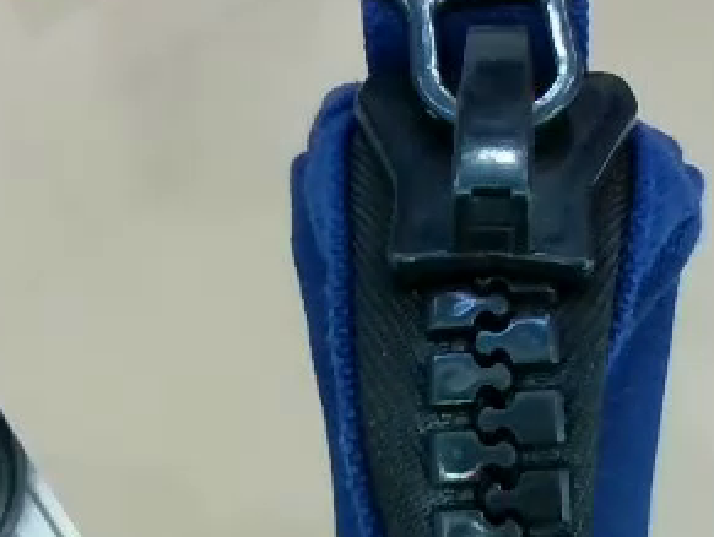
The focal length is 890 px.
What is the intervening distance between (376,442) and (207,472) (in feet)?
1.020

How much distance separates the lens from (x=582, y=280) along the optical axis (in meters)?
0.094

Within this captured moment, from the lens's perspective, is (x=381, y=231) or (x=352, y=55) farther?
(x=352, y=55)

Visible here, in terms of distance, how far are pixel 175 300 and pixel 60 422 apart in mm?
81

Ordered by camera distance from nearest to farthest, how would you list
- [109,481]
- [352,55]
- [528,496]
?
[528,496] < [352,55] < [109,481]

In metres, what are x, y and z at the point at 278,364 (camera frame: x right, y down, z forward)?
(-0.034, 0.041, 0.384)

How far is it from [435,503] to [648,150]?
6.0cm

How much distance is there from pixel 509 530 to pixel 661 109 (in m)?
0.312

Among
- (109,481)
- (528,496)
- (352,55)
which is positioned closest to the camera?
(528,496)

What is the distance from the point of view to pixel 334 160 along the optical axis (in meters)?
0.115

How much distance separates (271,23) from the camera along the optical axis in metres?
0.366

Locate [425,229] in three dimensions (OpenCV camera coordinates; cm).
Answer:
(0.7, -0.4, 9.5)

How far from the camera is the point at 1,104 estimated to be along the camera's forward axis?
37.7 centimetres

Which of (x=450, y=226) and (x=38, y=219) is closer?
(x=450, y=226)

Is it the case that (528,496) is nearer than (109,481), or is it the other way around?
(528,496)

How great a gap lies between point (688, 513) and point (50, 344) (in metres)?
0.303

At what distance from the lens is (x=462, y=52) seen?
110mm

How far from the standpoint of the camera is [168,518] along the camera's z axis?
1.297 ft

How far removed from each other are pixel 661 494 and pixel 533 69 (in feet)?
1.059

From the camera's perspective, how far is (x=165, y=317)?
38.4 centimetres

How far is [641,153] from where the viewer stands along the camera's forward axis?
116 millimetres

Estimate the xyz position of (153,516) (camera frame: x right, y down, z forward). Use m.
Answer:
(-0.096, 0.112, 0.396)

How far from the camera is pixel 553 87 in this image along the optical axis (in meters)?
0.108
